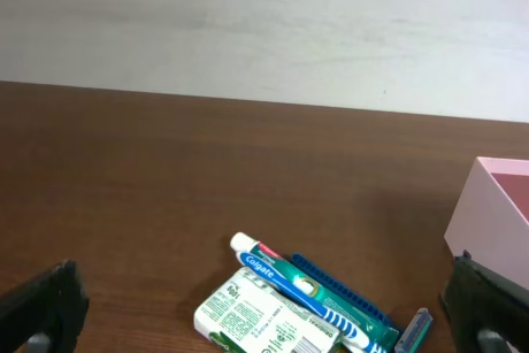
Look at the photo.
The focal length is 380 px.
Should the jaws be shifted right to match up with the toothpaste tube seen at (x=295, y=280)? Yep.
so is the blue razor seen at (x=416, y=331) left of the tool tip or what Nope.
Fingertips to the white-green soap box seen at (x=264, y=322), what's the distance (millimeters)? 168 millimeters.
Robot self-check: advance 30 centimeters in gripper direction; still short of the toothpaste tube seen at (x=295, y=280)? Nope.
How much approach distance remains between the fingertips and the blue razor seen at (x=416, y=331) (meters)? 0.107 meters.
